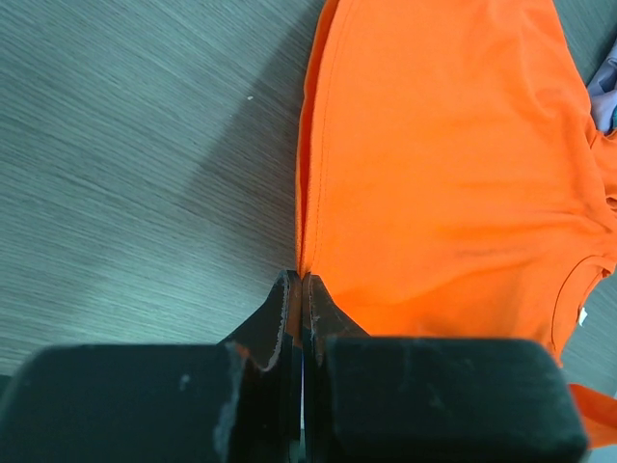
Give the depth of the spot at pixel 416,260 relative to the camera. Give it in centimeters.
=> It's roughly 34.1 cm from the lens.
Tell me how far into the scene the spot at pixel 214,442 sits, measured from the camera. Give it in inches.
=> About 1.1 in from the camera.
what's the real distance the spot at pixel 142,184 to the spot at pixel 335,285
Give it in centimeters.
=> It's about 15.8 cm.
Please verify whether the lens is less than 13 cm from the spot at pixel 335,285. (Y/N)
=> N
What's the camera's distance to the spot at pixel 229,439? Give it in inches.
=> I'd estimate 1.2 in.
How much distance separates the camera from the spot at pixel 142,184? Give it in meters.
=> Its depth is about 0.231 m.
